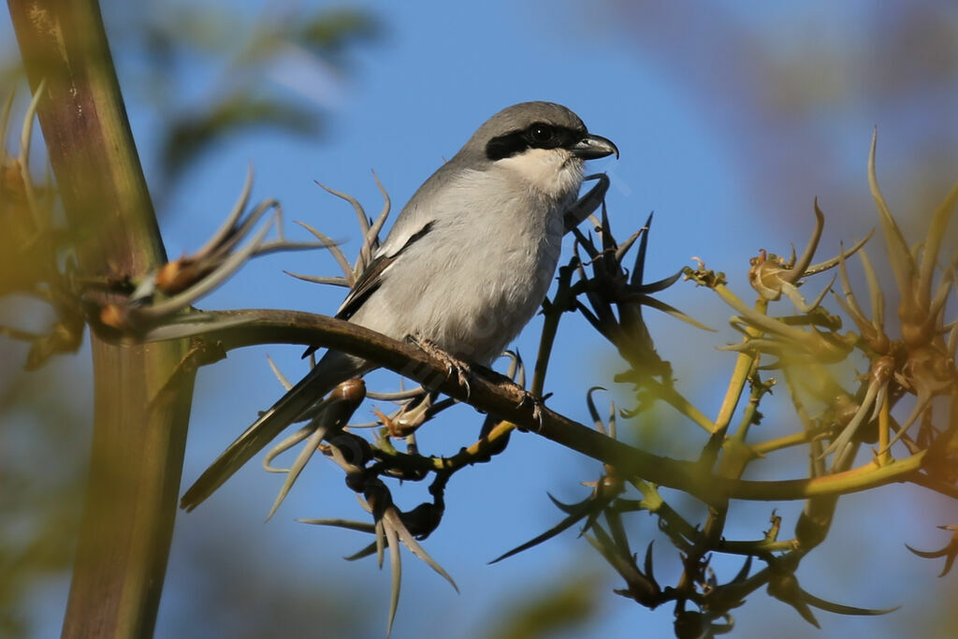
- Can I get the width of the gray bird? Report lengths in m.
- Approximately 0.063 metres.
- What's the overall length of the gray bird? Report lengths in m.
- Approximately 0.205 metres.
